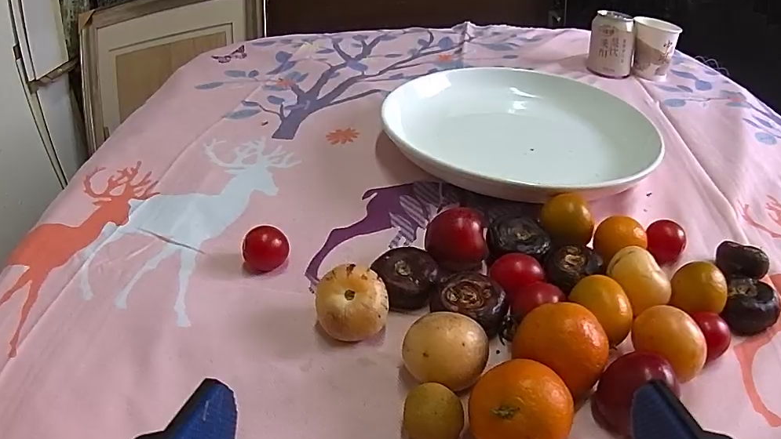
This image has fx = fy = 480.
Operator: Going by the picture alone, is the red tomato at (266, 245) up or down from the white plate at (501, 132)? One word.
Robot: Down
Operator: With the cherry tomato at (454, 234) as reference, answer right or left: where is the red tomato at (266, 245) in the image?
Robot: Left
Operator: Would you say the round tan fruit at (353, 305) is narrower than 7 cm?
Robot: Yes
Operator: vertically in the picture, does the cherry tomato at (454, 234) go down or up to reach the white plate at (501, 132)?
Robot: Up
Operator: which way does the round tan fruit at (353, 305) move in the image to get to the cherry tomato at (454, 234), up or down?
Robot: Up
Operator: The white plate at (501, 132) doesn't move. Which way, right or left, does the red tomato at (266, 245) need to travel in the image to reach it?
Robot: Right
